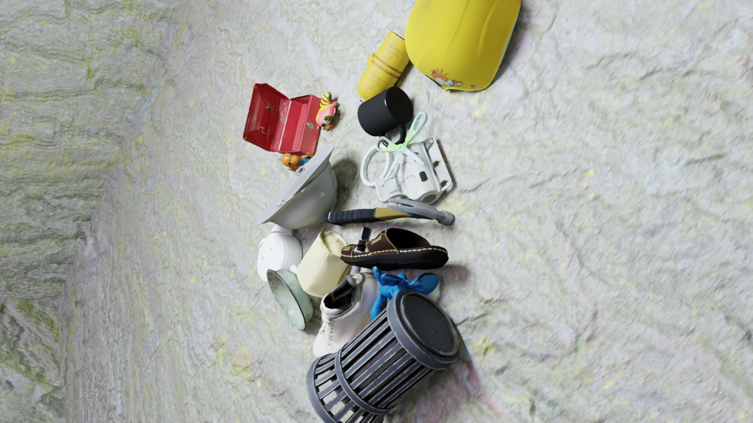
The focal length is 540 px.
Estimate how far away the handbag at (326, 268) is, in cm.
117.0
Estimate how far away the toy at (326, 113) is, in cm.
132.5
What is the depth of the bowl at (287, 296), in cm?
121.0
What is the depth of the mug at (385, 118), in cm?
111.7
